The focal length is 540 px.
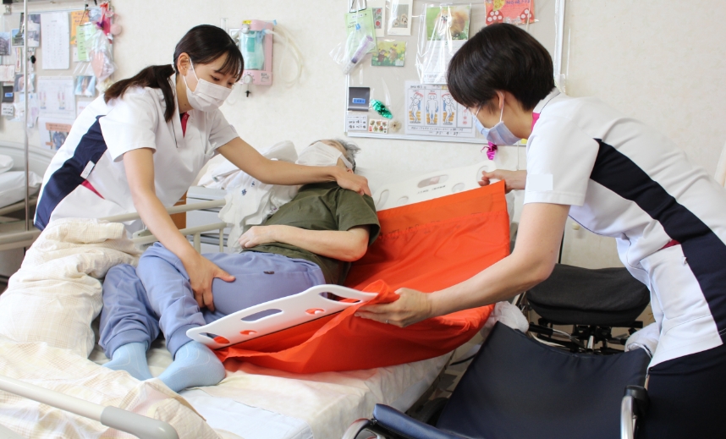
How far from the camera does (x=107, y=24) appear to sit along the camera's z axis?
11.1ft

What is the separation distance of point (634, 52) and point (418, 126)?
100 cm

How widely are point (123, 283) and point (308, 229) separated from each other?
24.0 inches

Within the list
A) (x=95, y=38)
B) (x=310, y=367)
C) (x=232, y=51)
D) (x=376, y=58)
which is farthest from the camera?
(x=95, y=38)

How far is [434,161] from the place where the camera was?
8.96ft

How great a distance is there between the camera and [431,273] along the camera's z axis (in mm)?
1852

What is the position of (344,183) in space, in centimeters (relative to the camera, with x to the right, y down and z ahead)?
(-7, -13, 200)

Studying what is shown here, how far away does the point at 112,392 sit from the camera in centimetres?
85

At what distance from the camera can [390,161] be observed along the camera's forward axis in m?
2.82

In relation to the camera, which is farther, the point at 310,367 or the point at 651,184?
the point at 310,367

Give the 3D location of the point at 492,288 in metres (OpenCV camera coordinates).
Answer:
(0.25, 0.13, 1.06)

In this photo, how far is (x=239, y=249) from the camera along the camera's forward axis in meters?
1.98

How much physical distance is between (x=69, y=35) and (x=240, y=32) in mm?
1326

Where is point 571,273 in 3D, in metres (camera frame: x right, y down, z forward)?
(0.79, 0.20, 2.06)

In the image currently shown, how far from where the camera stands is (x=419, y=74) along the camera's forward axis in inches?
106

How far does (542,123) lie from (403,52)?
1.79 m

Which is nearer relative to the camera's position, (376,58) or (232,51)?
(232,51)

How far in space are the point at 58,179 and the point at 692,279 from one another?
6.02ft

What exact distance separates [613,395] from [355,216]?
3.05ft

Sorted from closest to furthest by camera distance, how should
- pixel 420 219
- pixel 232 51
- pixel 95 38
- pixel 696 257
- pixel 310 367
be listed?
pixel 696 257
pixel 310 367
pixel 232 51
pixel 420 219
pixel 95 38

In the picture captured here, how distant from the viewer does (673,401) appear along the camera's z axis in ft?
3.22

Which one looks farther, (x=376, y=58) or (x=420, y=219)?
(x=376, y=58)

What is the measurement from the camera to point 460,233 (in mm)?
2008
